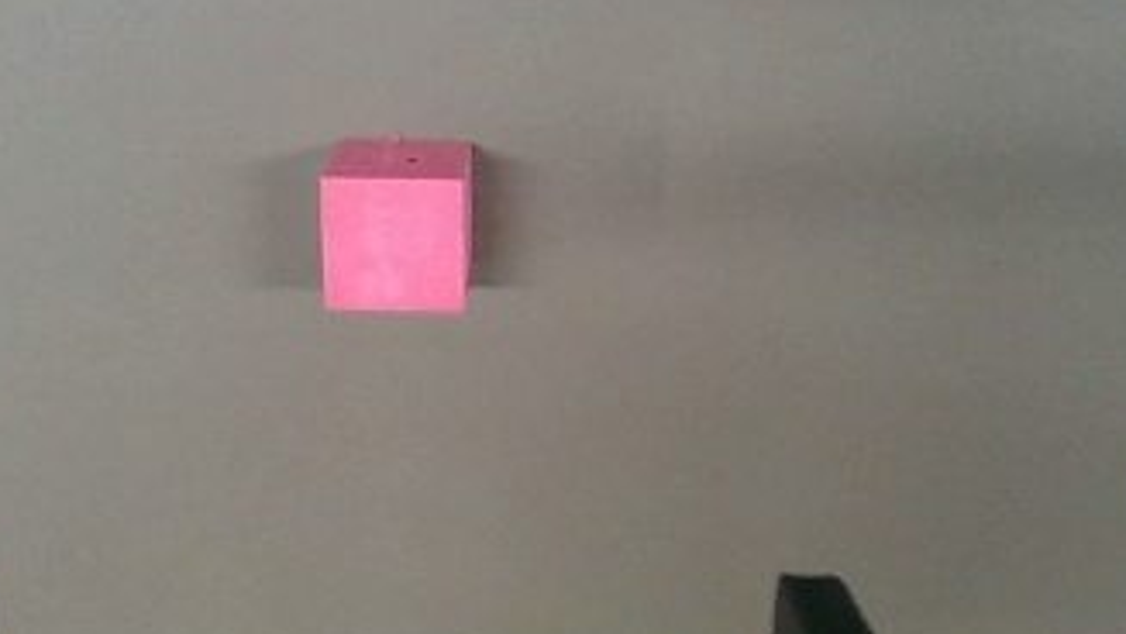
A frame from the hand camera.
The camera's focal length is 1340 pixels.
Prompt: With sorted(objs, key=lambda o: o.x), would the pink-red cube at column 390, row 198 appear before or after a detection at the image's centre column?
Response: before

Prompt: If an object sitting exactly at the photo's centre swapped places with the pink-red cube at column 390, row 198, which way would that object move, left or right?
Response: left

